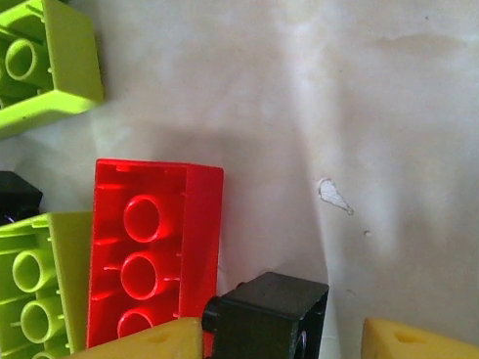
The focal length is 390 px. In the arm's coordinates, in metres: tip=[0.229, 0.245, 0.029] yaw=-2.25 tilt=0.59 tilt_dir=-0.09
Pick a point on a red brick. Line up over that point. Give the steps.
Red brick: at (148, 246)
Spot straight below the gripper: (283, 337)
Gap right in the image ~ -0.043 m
Gap up in the image ~ 0.020 m
Image right, in the arm's axes = (cos(yaw), sin(yaw)) = (cos(-2.25), sin(-2.25)) = (-0.628, -0.778)
Image up, in the arm's axes = (-sin(yaw), cos(yaw)) = (0.778, -0.628)
Move = gap right * image right + gap up * image up = -0.043 * (-0.628, -0.778) + 0.020 * (0.778, -0.628) = (0.043, 0.021) m
Goal = tip + move = (0.229, 0.245) + (0.043, 0.021) = (0.272, 0.266) m
Distance to move = sqrt(0.043**2 + 0.021**2) = 0.048 m
Already lined up (within 0.02 m)? 0.048 >= 0.02, so no
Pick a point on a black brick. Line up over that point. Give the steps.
Black brick: at (261, 320)
Spot straight below the gripper: (283, 337)
Gap right in the image ~ -0.002 m
Gap up in the image ~ 0.007 m
Image right, in the arm's axes = (cos(yaw), sin(yaw)) = (cos(-2.25), sin(-2.25)) = (-0.628, -0.778)
Image up, in the arm's axes = (-sin(yaw), cos(yaw)) = (0.778, -0.628)
Move = gap right * image right + gap up * image up = -0.002 * (-0.628, -0.778) + 0.007 * (0.778, -0.628) = (0.007, -0.003) m
Goal = tip + move = (0.229, 0.245) + (0.007, -0.003) = (0.236, 0.242) m
Distance to move = sqrt(0.007**2 + (-0.003)**2) = 0.008 m
Already lined up (within 0.02 m)? 0.008 < 0.02, so yes
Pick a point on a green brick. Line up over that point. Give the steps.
Green brick: at (31, 286)
Spot straight below the gripper: (283, 337)
Gap right in the image ~ -0.085 m
Gap up in the image ~ 0.008 m
Image right, in the arm's axes = (cos(yaw), sin(yaw)) = (cos(-2.25), sin(-2.25)) = (-0.628, -0.778)
Image up, in the arm's axes = (-sin(yaw), cos(yaw)) = (0.778, -0.628)
Move = gap right * image right + gap up * image up = -0.085 * (-0.628, -0.778) + 0.008 * (0.778, -0.628) = (0.060, 0.061) m
Goal = tip + move = (0.229, 0.245) + (0.060, 0.061) = (0.289, 0.306) m
Distance to move = sqrt(0.060**2 + 0.061**2) = 0.086 m
Already lined up (within 0.02 m)? 0.086 >= 0.02, so no
